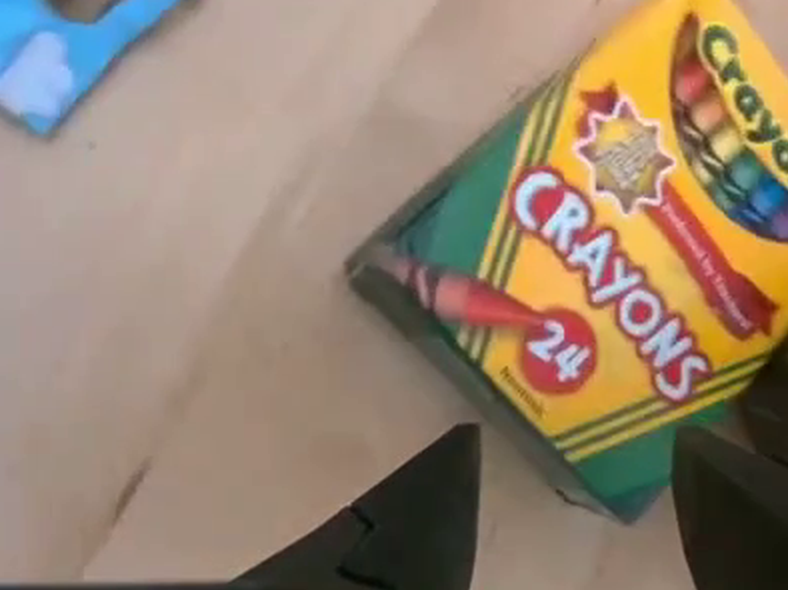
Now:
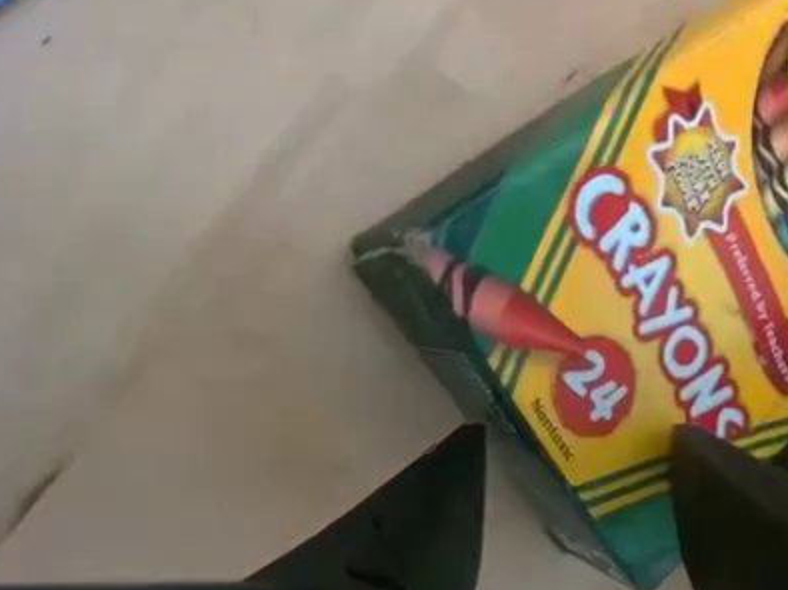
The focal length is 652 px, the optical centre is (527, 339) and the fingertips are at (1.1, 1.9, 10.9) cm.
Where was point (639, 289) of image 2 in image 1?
[585, 264]
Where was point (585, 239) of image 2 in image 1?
[528, 229]
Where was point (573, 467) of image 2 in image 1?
[546, 421]
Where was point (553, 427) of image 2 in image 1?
[524, 389]
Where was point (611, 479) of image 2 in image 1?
[583, 428]
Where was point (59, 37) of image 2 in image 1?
[100, 142]
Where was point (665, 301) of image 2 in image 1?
[612, 271]
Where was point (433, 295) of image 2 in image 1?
[405, 294]
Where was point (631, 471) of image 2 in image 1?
[603, 420]
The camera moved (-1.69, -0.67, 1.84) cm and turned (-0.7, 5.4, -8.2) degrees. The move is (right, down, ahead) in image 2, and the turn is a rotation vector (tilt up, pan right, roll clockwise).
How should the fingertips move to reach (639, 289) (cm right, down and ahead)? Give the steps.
Same point in image 1: (585, 264)
Lens distortion: small
Without the rotation = (585, 264) rotated by (0.7, -5.4, 8.2) degrees = (534, 261)
Parallax in x = 534 - 639 = -105 px
Pixels from centre = 534 - 527 = 7 px
Depth = (focal length * move right - pixels from centre * move ahead) / parallax = (652 * (-1.69) - 7 * 1.84) / (-105) = (-1101.88 - 12.88) / (-105) = -1114.76 / (-105) = 10.6 cm
Right of the camera = (x - centre x) * depth / focal length = (639 - 527) * 10.6 / 652 = 1.8 cm
Down from the camera = (y - centre y) * depth / focal length = (289 - 339) * 10.6 / 652 = -0.8 cm
From the fingertips = (right, down, depth) - fingertips = (1.8, -0.8, 10.6) - (1.1, 1.9, 10.9) = (0.7, -2.7, -0.3) cm
Between the fingers? no
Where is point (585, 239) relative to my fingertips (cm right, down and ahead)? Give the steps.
Same point in image 1: (528, 229)
Lens distortion: small
Without the rotation = (528, 229) rotated by (0.7, -5.4, 8.2) degrees = (483, 217)
Parallax in x = 483 - 585 = -102 px
Pixels from centre = 483 - 527 = -44 px
Depth = (focal length * move right - pixels from centre * move ahead) / parallax = (652 * (-1.69) - (-44) * 1.84) / (-102) = (-1101.88 - (-80.96)) / (-102) = -1020.92 / (-102) = 10.0 cm
Right of the camera = (x - centre x) * depth / focal length = (585 - 527) * 10.0 / 652 = 0.9 cm
Down from the camera = (y - centre y) * depth / focal length = (239 - 339) * 10.0 / 652 = -1.5 cm
From the fingertips = (right, down, depth) - fingertips = (0.9, -1.5, 10.0) - (1.1, 1.9, 10.9) = (-0.2, -3.4, -0.9) cm
Between the fingers? no
